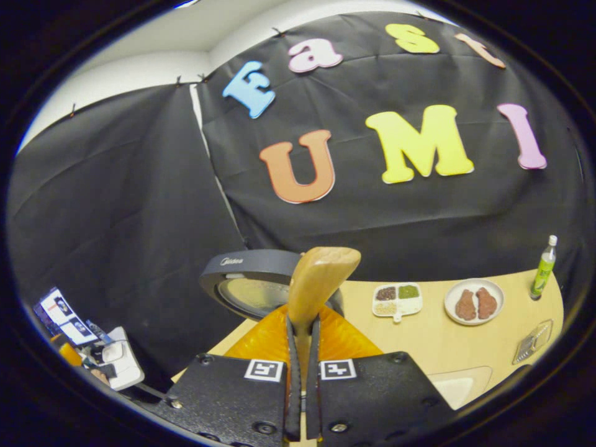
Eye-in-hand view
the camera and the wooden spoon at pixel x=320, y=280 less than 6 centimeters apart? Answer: No.
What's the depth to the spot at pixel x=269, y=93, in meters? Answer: Approx. 0.657 meters.
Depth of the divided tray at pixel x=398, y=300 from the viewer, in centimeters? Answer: Approx. 53.6 centimeters.
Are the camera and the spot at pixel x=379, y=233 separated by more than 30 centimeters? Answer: Yes.
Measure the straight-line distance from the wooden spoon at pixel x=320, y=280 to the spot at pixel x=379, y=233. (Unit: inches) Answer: Approx. 27.3 inches.
